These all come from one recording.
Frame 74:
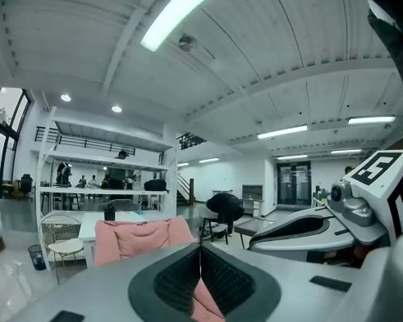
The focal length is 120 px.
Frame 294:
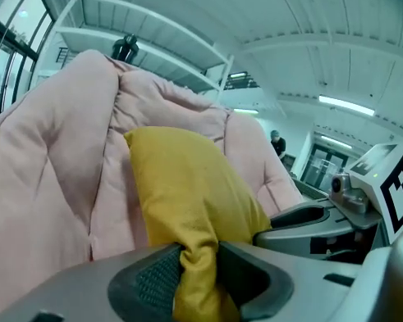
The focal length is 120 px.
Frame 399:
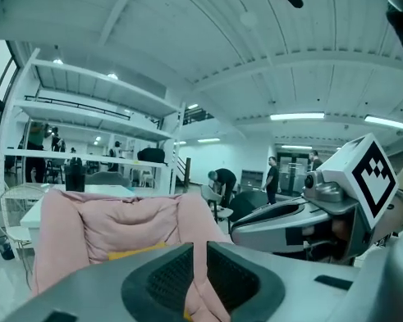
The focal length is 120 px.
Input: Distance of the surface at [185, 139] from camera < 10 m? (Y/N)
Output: Y
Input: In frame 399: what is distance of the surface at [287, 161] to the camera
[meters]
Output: The surface at [287, 161] sits 5.32 m from the camera.
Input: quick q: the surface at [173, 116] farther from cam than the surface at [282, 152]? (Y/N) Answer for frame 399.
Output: N
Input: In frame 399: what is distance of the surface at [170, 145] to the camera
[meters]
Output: Seen from the camera, the surface at [170, 145] lies at a depth of 1.96 m.
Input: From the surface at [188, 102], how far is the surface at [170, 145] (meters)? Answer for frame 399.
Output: distance from the surface at [188, 102] to the surface at [170, 145] is roughly 1.52 m
